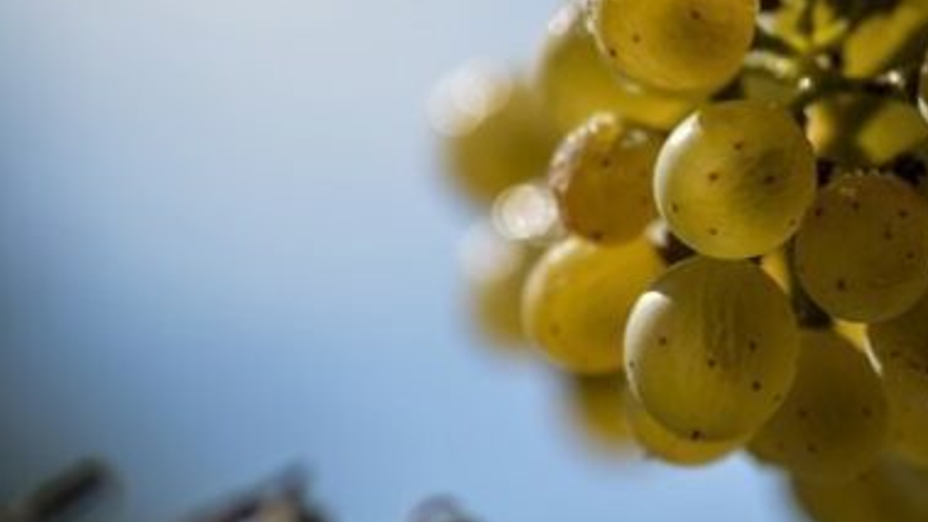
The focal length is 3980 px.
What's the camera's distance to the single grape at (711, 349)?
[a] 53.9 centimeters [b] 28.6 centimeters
b
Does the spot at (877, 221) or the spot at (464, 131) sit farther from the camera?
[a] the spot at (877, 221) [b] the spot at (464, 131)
b
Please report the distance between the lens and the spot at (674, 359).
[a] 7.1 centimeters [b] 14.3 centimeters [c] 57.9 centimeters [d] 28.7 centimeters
d
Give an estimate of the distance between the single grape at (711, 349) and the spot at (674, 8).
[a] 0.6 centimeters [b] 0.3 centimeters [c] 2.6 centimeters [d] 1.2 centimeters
c
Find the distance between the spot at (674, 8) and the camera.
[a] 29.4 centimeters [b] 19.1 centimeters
a
